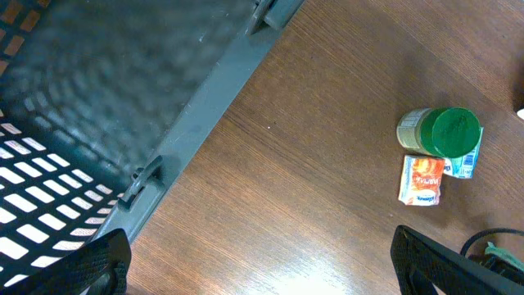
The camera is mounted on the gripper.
The along-axis distance from the fingertips to the orange packet at (x=422, y=170) works out to 27.5 centimetres.
Horizontally, the orange packet at (x=422, y=170) is offset from the gripper to the right.
